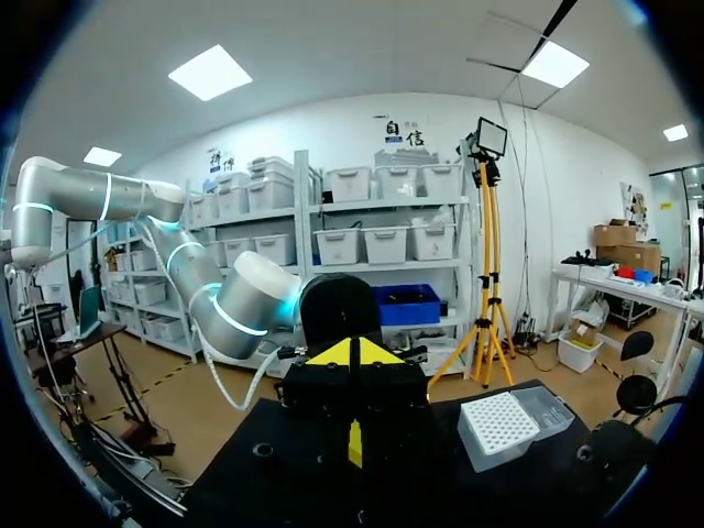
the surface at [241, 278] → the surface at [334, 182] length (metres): 1.33
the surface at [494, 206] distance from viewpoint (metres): 1.52
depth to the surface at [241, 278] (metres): 0.28
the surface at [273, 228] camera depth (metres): 2.04
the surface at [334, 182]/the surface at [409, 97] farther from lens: surface at [409, 97]
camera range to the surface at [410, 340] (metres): 1.75
